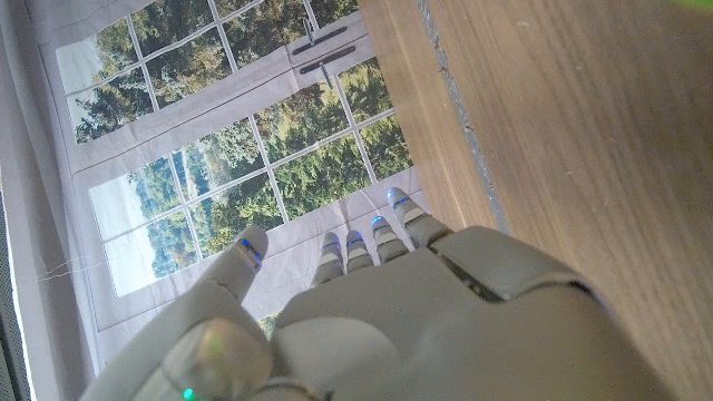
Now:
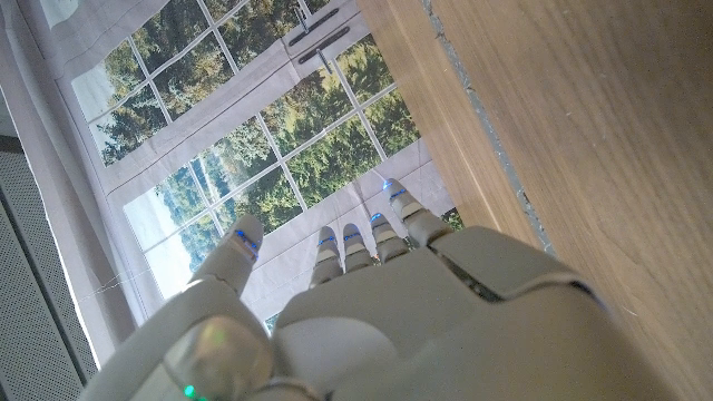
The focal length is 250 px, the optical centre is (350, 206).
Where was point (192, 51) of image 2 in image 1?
[192, 42]
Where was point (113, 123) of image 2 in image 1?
[94, 99]
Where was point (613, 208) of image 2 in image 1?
[607, 280]
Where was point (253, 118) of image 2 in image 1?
[245, 119]
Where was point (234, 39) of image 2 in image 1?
[237, 38]
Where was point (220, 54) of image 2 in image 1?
[220, 49]
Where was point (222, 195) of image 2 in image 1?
[200, 193]
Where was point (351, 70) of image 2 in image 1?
[352, 89]
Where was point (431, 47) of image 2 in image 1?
[433, 80]
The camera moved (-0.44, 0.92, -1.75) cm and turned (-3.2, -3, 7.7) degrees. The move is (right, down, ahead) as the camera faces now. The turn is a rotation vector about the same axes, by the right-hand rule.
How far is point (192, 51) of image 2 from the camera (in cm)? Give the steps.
Same point in image 1: (192, 42)
Lens distortion: small, but non-square pixels can throw off triangulation
Depth ≈ 57.7 cm
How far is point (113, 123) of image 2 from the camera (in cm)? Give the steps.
Same point in image 1: (94, 99)
Lens distortion: small, but non-square pixels can throw off triangulation
Depth ≈ 60.6 cm
